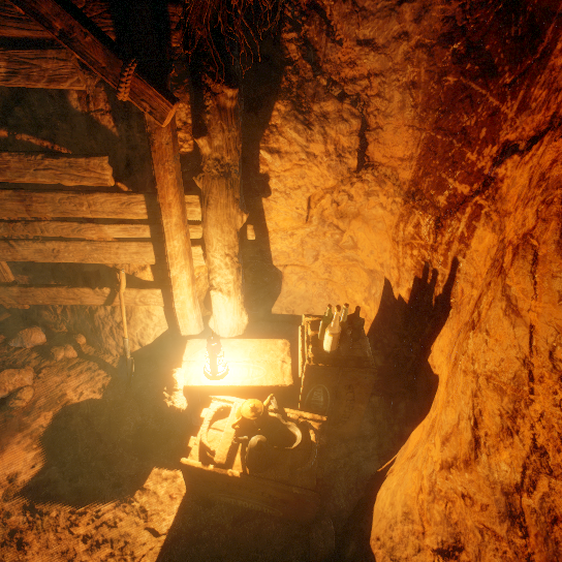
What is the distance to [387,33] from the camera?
8.38 feet

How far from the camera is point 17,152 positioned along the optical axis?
103 inches

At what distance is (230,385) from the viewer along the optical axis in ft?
9.76

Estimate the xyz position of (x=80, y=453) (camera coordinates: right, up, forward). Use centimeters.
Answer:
(-180, -154, 285)

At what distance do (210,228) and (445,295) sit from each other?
1.89 meters

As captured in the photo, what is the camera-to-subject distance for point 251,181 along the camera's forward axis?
317 centimetres

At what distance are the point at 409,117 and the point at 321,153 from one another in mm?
749

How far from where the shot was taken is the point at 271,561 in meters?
2.40

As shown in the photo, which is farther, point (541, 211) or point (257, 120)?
point (257, 120)

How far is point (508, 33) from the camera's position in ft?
6.14

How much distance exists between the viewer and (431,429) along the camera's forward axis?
208cm

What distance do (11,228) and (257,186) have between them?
90.7 inches

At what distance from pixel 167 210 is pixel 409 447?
2693 mm

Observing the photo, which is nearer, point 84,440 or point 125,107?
point 125,107

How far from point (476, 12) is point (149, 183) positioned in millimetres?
2624

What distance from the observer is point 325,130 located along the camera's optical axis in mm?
2963

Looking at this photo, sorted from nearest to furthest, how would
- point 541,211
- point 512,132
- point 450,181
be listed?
point 541,211 < point 512,132 < point 450,181

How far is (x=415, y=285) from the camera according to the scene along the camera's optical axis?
9.33 ft

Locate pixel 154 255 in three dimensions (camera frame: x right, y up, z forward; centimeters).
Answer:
(-125, 24, 321)

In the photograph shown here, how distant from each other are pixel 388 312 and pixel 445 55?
217 centimetres

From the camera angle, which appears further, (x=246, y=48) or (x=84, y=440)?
(x=84, y=440)

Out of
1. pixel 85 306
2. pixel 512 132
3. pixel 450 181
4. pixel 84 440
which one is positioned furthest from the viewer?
pixel 85 306

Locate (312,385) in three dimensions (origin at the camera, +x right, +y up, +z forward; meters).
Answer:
(0.26, -0.89, 2.79)
